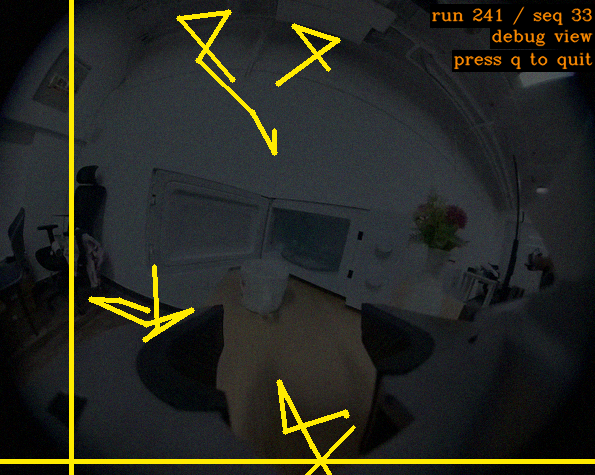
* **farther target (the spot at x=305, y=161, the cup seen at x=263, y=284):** The spot at x=305, y=161.
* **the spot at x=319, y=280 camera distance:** 40.1 cm.
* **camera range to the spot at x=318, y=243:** 69.9 cm.
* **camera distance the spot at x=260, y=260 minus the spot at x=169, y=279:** -42.1 cm.
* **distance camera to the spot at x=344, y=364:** 16.7 cm.
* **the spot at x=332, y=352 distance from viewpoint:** 18.9 cm.
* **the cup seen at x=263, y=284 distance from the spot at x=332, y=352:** 16.8 cm.
